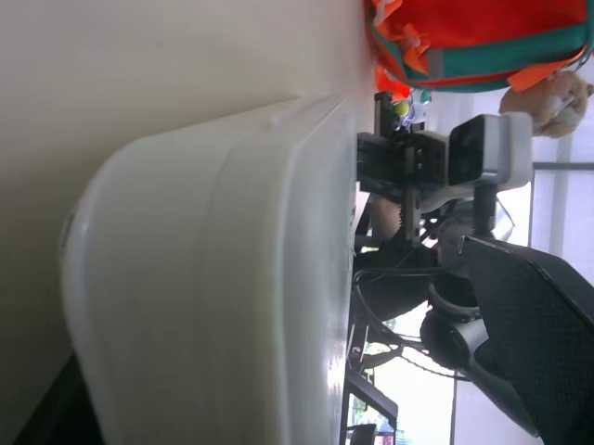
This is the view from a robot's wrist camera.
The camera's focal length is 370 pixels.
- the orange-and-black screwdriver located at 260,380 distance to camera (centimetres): Not found
- pixel 543,265 depth (from camera) (centimetres): 6.9
- box (x, y): 223,278
- depth to pixel 1,317 (centimetres): 7.0
